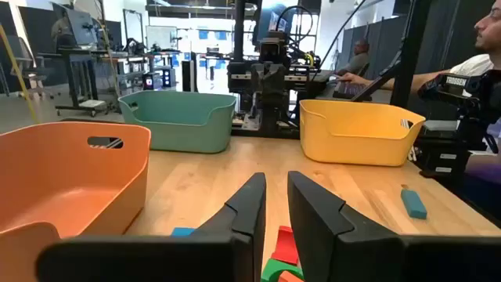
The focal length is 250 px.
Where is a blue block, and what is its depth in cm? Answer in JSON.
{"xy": [415, 207], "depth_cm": 41.3}
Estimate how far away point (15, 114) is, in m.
3.586
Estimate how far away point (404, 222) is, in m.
0.384
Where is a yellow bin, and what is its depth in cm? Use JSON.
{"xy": [362, 142], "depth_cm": 58.0}
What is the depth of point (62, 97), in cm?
411.8
